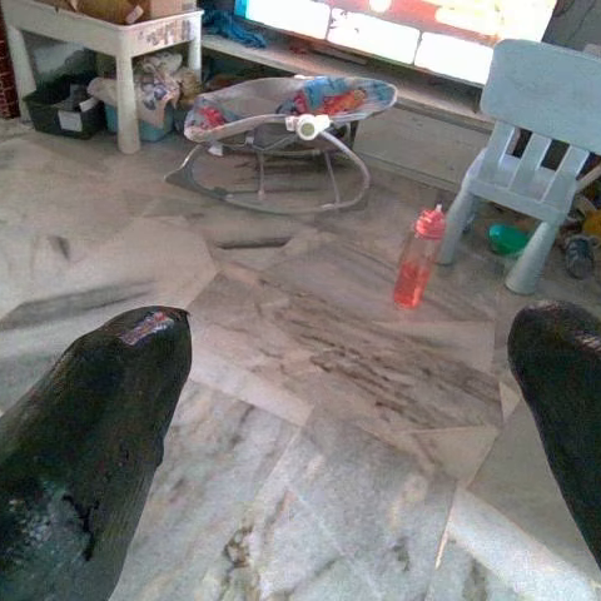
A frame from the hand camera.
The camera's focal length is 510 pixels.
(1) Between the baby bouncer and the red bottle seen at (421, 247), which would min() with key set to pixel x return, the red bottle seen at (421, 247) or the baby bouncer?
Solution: The baby bouncer.
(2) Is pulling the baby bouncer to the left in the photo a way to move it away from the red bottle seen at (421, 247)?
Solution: Yes.
